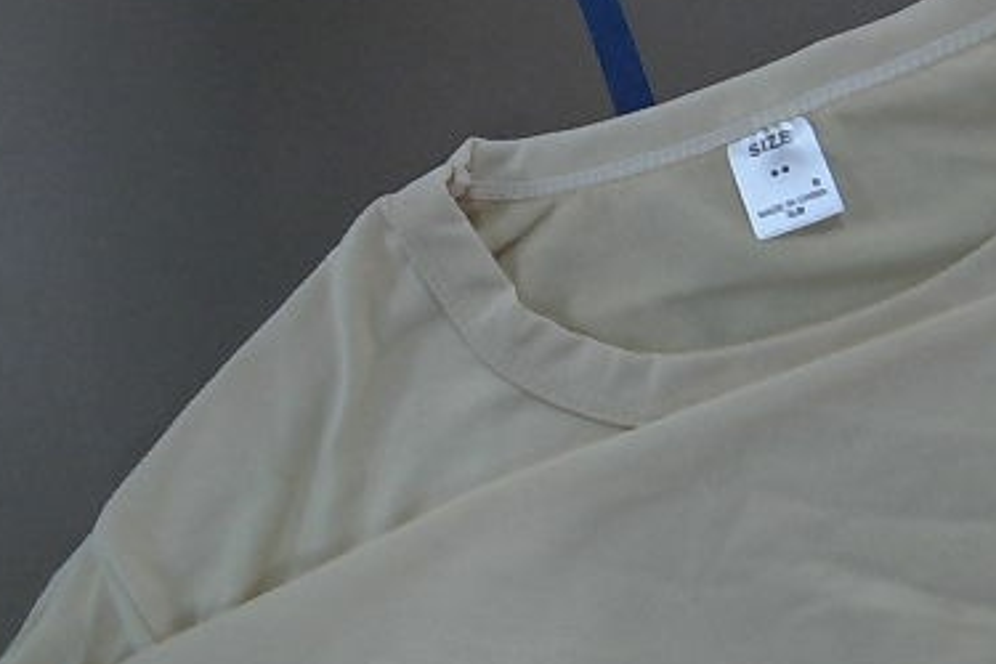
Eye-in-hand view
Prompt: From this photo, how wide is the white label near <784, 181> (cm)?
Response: 2.1

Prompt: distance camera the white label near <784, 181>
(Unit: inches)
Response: 11.3

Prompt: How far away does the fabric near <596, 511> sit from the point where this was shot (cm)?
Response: 28.8

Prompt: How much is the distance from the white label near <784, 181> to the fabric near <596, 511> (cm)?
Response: 8.9

